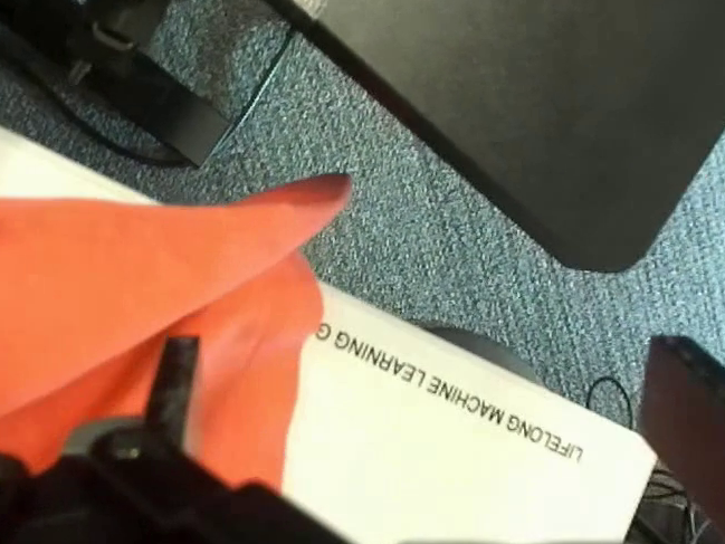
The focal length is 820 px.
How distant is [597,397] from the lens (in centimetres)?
133.6

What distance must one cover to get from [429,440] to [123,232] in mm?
154

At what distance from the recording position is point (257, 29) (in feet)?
3.500

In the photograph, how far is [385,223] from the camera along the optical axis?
116.2 centimetres

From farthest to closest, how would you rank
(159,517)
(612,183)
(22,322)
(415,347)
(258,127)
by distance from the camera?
(258,127) > (415,347) > (612,183) > (22,322) > (159,517)

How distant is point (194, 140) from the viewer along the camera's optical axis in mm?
986

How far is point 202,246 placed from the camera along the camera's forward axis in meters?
0.254

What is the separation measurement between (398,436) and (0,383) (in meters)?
0.157

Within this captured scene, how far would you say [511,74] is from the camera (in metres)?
0.266

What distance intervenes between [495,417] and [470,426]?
11 millimetres

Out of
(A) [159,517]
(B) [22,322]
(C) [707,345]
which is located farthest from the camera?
(C) [707,345]

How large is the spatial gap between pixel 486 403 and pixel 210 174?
0.767 metres

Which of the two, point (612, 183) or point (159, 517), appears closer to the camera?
point (159, 517)

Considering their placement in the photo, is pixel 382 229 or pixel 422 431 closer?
pixel 422 431

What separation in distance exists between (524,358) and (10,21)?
854mm

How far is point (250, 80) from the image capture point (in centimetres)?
106.5

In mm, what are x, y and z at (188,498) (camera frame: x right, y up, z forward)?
(-21, -27, 97)

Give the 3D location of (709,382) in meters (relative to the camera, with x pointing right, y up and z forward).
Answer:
(0.057, -0.018, 0.146)

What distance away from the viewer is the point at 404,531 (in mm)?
334

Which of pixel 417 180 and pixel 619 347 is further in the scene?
pixel 619 347

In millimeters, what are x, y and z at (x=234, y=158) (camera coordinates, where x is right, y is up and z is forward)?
(-169, 150, 1060)

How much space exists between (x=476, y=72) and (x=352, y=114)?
34.82 inches

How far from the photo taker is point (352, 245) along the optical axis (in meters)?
1.140
